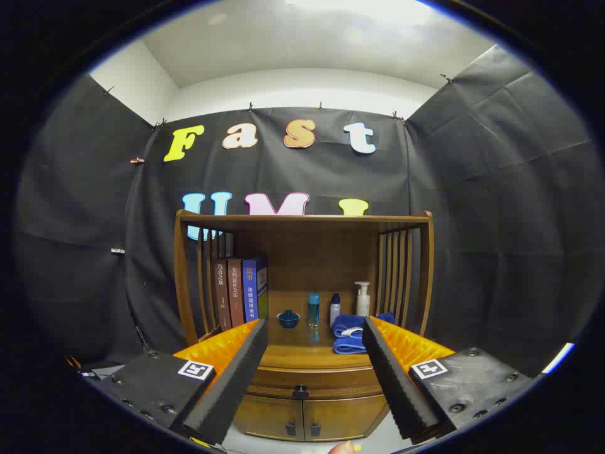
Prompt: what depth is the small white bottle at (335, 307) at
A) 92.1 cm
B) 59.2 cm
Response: B

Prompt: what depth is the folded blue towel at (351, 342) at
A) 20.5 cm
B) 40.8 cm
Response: B

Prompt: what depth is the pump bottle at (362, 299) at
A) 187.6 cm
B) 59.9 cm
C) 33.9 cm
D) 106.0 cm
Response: B

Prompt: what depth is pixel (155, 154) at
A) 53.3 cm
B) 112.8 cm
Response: B

